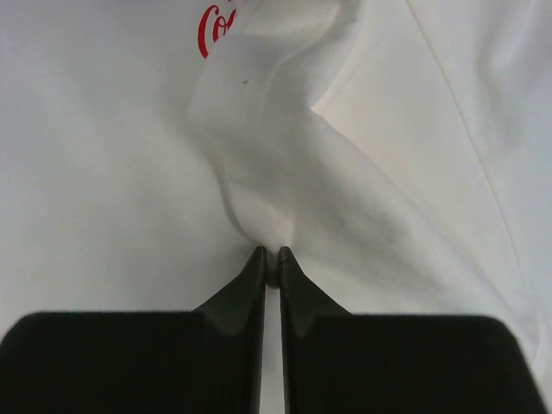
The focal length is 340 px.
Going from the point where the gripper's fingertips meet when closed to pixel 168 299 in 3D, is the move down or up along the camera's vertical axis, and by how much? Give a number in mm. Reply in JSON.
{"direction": "down", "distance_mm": 22}

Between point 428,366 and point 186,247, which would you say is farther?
point 186,247

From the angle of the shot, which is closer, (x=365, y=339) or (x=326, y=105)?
(x=365, y=339)

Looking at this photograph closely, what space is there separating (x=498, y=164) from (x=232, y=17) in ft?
0.44

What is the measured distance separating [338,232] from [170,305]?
83 millimetres

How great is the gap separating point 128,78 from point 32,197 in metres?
0.07

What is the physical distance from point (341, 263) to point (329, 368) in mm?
125

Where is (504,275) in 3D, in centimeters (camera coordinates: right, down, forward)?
(10.9, 3.1, 16.0)

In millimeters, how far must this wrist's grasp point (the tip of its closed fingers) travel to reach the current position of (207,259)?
30

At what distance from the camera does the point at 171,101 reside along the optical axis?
0.14 meters

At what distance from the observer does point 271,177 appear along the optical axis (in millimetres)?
148

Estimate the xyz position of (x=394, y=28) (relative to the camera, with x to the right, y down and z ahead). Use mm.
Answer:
(51, -79, 144)

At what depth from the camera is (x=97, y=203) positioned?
14.8 cm

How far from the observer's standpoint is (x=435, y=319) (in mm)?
33

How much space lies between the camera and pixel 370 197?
147mm

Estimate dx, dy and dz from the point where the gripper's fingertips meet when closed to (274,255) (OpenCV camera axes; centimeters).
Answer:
(0.1, 0.1, 0.1)

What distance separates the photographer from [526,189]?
15.6 centimetres

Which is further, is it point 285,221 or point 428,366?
point 285,221

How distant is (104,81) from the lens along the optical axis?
14.2 cm

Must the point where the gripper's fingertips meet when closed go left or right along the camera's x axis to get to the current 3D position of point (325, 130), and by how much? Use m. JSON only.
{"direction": "right", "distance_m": 0.022}

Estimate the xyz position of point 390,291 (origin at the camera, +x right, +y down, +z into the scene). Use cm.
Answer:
(5.2, 3.7, 15.5)

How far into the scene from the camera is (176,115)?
145 millimetres

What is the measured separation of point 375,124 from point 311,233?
0.182ft

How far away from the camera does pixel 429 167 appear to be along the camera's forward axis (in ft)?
0.50

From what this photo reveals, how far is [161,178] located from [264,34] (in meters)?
0.07
